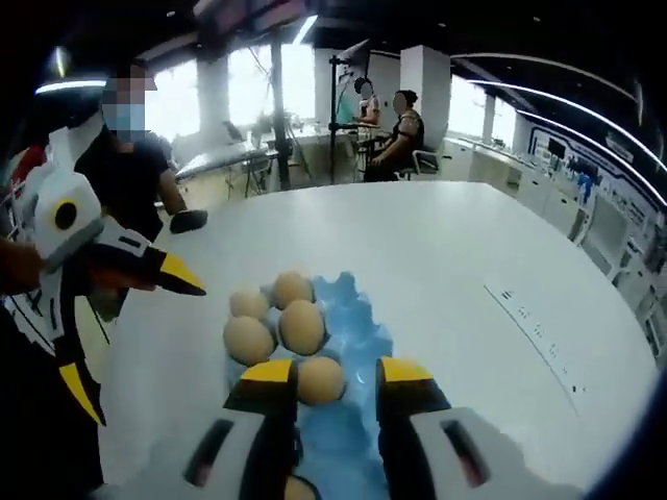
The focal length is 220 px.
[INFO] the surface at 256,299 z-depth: 20 centimeters
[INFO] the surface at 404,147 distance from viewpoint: 173 centimeters
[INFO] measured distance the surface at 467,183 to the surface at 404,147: 122 centimeters
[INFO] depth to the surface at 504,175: 254 centimeters
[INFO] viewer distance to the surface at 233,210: 48 centimeters
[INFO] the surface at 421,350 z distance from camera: 21 centimeters
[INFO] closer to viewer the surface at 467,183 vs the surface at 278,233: The surface at 278,233
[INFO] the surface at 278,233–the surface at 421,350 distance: 31 centimeters
